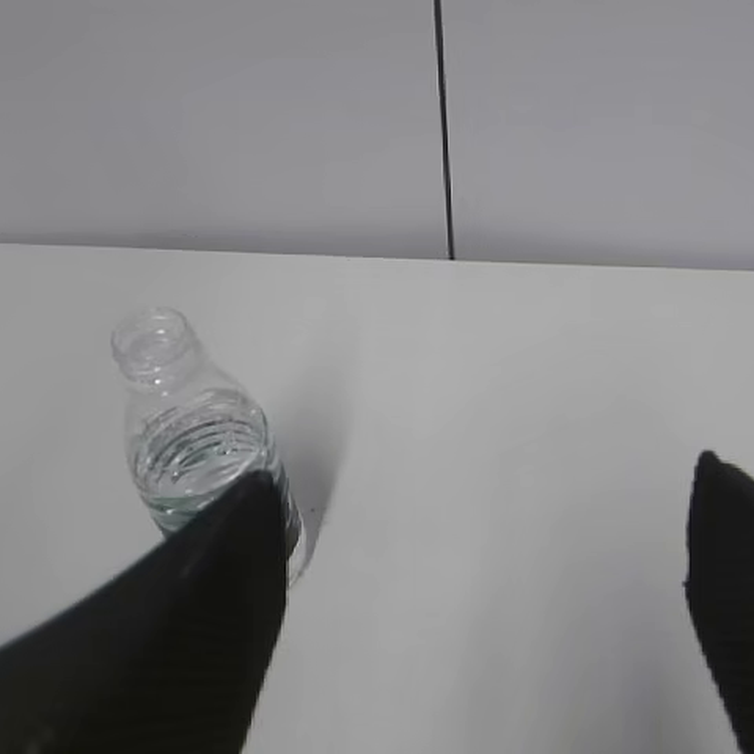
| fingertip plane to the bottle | 18.6cm |
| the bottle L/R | Left |
